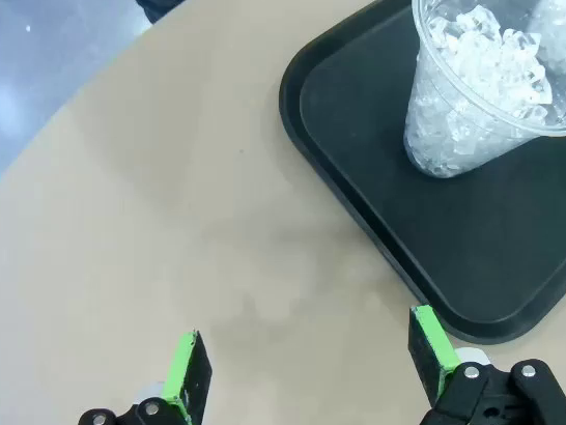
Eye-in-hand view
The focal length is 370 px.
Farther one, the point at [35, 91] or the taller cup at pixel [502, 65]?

The more distant is the point at [35, 91].

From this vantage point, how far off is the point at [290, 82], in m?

I'd say 0.27 m.

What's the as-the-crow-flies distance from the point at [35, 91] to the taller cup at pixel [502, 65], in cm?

I get 182 cm.

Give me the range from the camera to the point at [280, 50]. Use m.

The depth is 0.28 m.

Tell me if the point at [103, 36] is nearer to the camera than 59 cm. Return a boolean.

false

